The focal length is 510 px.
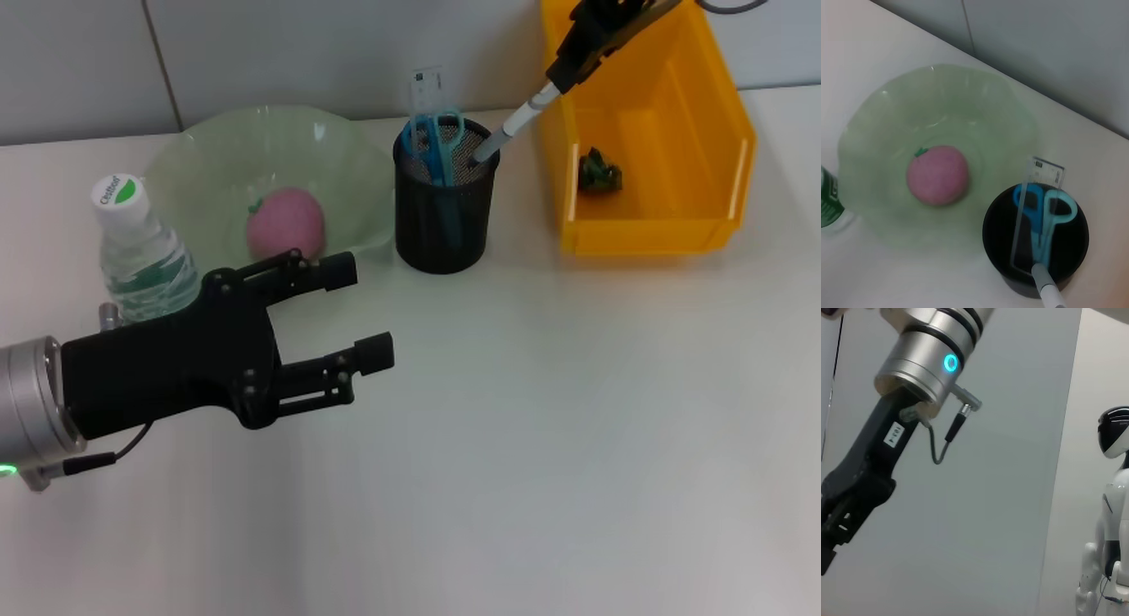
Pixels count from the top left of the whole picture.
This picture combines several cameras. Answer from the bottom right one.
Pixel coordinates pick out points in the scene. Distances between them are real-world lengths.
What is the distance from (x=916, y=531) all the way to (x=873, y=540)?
79mm

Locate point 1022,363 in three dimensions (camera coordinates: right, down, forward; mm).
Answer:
(77, -163, 865)

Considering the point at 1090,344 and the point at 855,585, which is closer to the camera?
the point at 855,585

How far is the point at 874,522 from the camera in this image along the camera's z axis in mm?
871

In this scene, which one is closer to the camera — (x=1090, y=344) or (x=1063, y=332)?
(x=1063, y=332)

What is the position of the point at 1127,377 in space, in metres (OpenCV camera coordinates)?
(0.741, -0.412, 2.634)

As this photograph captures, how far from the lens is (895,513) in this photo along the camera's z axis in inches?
34.17

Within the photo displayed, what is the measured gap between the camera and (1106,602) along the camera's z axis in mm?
1850

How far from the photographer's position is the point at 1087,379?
8.683 feet

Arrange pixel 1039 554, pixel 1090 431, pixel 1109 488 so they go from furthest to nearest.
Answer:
1. pixel 1090 431
2. pixel 1109 488
3. pixel 1039 554

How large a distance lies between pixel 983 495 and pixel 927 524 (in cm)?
10.6

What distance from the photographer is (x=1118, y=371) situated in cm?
264.3

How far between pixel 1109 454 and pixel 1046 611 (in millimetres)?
914

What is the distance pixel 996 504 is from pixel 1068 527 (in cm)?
177.1

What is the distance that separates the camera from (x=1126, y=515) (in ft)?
6.073

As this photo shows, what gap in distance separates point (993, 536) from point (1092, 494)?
5.853 feet

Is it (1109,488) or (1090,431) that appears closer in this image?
(1109,488)

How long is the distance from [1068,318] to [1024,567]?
1.343 feet

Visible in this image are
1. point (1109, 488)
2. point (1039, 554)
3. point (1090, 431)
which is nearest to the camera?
point (1039, 554)

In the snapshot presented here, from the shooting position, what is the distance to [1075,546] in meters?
2.533

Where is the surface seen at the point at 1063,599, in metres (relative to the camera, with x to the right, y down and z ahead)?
(0.421, 0.661, 2.518)

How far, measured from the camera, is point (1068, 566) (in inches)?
99.61

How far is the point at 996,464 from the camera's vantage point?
2.801 feet
